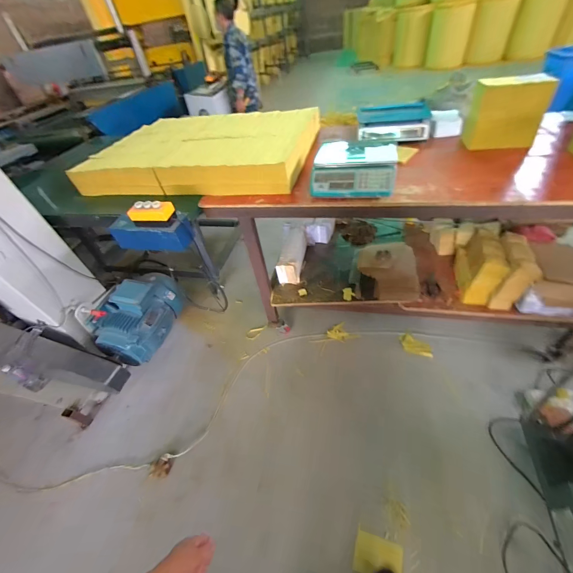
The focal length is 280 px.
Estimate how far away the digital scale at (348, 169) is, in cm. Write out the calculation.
Edges: (311, 169), (396, 169)
Real size ≈ 32.1 cm
Apparent size = 396 − 311 = 85 px
Depth = focal length × real size ÷ apparent size = 280 × 32.1 ÷ 85 = 105.7 cm
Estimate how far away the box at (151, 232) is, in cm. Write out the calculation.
Edges: (109, 227), (192, 231)
Real size ≈ 32.1 cm
Apparent size = √((192 − 109)² + (231 − 227)²) = 83 px
Depth = focal length × real size ÷ apparent size = 280 × 32.1 ÷ 83 = 108.3 cm
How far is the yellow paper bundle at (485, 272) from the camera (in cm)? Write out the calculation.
Edges: (482, 228), (482, 306)
Real size ≈ 35.6 cm
Apparent size = 306 − 228 = 78 px
Depth = focal length × real size ÷ apparent size = 280 × 35.6 ÷ 78 = 127.8 cm
